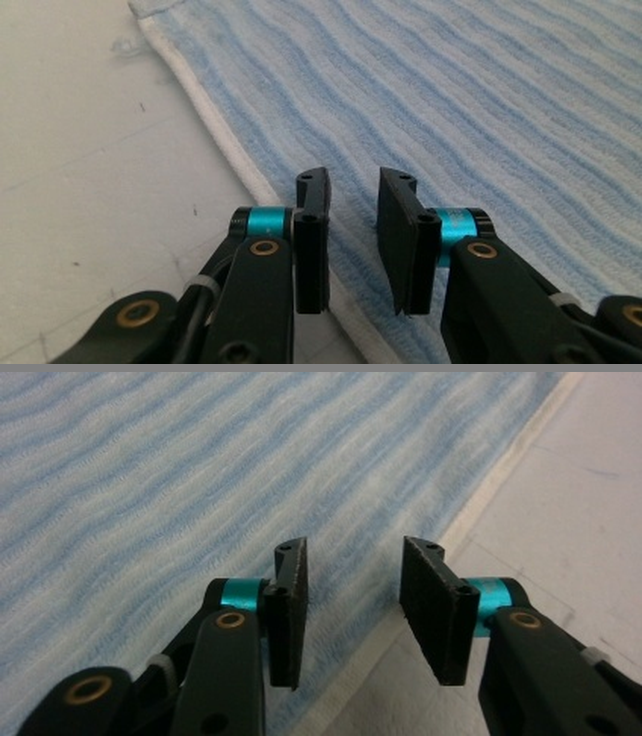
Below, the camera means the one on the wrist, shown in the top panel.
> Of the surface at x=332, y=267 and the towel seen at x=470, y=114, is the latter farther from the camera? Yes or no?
yes
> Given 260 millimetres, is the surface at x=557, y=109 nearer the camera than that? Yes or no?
yes
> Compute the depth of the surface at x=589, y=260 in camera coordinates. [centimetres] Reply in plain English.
The surface at x=589, y=260 has a depth from the camera of 10.8 centimetres.
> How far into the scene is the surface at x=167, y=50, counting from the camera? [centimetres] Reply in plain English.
In this image, the depth of the surface at x=167, y=50 is roughly 15.4 centimetres.
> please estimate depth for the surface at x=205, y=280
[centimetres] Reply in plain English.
The surface at x=205, y=280 has a depth from the camera of 6.5 centimetres.
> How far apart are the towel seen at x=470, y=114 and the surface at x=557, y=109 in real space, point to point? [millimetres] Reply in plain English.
The vector from the towel seen at x=470, y=114 to the surface at x=557, y=109 has a length of 41 millimetres.
